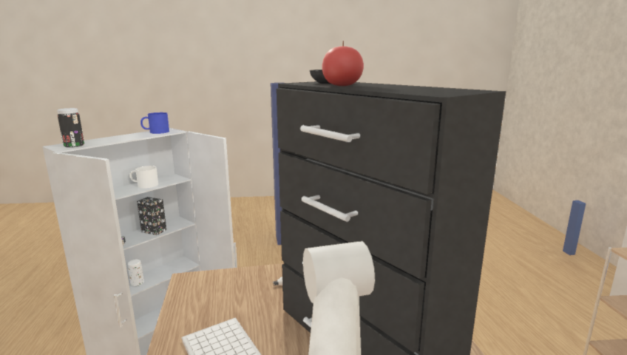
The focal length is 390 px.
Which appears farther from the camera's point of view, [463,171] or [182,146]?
[182,146]

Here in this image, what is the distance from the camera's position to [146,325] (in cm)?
197.4

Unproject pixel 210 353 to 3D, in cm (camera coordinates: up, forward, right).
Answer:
(-37.5, 83.4, -22.0)

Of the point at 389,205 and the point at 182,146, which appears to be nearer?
the point at 389,205

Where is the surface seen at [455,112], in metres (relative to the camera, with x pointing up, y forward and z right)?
(0.091, 0.547, 0.199)

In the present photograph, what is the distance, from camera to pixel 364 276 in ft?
1.45

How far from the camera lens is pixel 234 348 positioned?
851mm

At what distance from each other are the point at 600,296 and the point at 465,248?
1.27m

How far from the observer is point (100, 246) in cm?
149.9

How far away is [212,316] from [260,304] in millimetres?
125

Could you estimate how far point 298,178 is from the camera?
2.714ft

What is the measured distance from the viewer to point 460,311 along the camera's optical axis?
0.70 meters

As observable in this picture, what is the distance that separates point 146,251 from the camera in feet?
6.55

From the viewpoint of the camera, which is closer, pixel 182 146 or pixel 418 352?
pixel 418 352

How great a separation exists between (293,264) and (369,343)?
0.26 metres

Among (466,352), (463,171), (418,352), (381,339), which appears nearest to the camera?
(463,171)

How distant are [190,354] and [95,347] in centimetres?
116.6

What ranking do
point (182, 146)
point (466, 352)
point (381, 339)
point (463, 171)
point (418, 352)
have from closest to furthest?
point (463, 171)
point (418, 352)
point (381, 339)
point (466, 352)
point (182, 146)

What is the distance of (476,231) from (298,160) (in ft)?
1.20

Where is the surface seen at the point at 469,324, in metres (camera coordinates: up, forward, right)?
(-0.275, 0.733, 0.292)

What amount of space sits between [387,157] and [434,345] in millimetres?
335

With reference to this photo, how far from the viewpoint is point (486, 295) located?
2632mm

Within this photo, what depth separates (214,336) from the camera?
88.6cm
